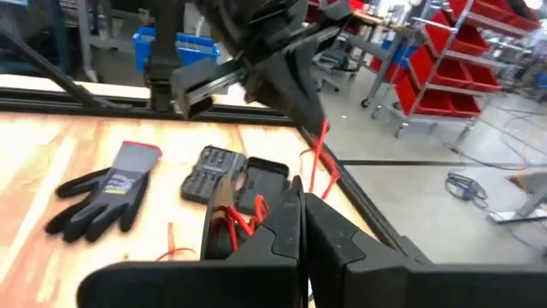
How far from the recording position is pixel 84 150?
51.3 cm

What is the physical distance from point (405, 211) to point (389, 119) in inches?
68.66

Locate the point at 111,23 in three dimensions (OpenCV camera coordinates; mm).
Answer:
(-1580, -1275, 2649)

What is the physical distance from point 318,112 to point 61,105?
23.88 inches

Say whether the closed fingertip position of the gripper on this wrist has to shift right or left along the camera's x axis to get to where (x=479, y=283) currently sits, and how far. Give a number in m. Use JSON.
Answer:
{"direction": "right", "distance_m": 0.016}

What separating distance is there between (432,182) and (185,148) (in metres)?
2.371

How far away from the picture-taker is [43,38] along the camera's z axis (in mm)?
2162

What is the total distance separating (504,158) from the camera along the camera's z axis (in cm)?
325.7

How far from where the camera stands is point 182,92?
20.2 centimetres

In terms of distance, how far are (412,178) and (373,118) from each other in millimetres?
1166

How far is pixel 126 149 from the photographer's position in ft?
1.671

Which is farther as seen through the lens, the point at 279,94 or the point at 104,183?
the point at 104,183

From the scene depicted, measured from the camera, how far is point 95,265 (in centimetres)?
34.2

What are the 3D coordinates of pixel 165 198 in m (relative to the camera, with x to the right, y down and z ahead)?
(-0.184, 0.072, 0.464)

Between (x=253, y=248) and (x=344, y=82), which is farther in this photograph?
(x=344, y=82)

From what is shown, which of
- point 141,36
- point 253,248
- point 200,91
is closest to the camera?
point 253,248

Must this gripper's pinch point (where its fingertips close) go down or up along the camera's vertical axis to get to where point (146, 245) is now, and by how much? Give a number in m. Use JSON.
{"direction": "down", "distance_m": 0.106}

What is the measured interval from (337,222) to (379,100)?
12.265ft

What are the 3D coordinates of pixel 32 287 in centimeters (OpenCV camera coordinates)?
(-27.1, 14.8, 30.6)

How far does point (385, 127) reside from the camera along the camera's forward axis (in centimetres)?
317.5

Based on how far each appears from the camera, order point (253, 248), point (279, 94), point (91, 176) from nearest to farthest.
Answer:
point (253, 248), point (279, 94), point (91, 176)

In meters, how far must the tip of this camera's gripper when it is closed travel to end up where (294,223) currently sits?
0.034

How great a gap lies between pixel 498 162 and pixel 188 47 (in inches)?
137.60

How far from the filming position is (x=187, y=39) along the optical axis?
212.3cm

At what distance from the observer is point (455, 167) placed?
8.978 ft

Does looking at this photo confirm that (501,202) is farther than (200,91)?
Yes

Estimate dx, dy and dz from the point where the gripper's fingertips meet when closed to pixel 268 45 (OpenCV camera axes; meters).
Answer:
(-0.015, -0.109, 0.119)
